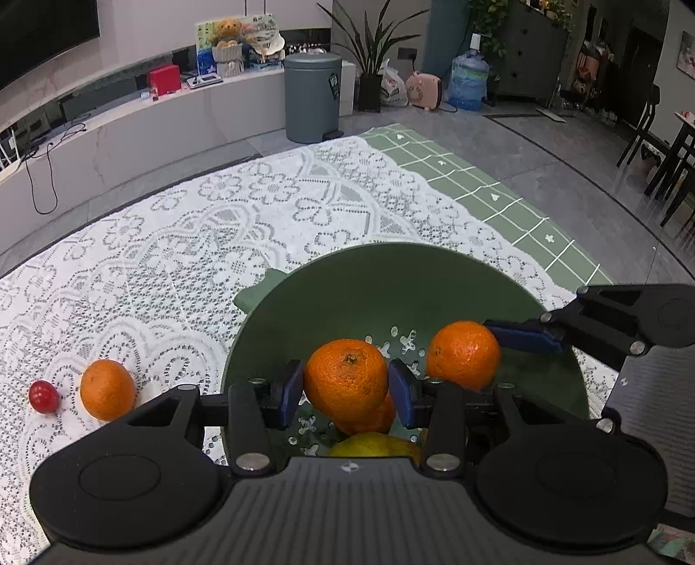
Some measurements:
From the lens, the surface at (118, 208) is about 102.8 cm away.
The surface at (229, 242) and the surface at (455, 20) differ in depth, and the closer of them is the surface at (229, 242).
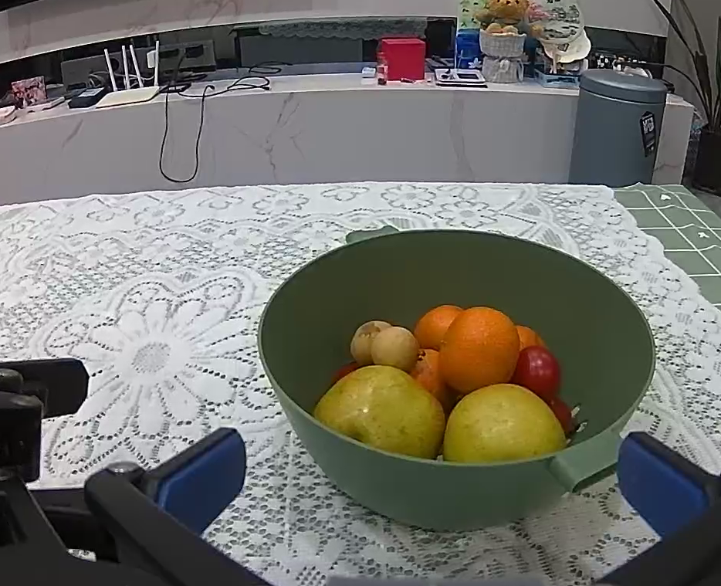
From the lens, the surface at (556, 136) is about 162.7 cm away.
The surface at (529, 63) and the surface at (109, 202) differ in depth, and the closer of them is the surface at (109, 202).
